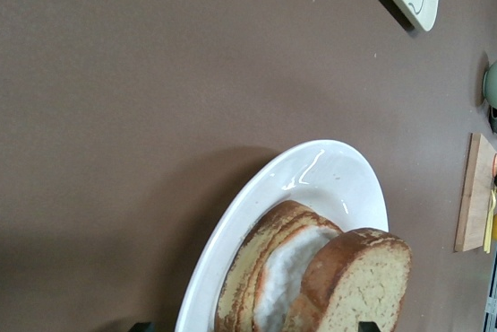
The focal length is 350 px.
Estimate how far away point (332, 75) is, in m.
0.27
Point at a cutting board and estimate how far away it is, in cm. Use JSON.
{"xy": [477, 185], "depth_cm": 72.1}
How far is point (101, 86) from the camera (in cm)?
13.7
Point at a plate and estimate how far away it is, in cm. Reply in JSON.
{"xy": [324, 175], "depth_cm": 23.0}
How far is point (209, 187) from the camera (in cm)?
18.7
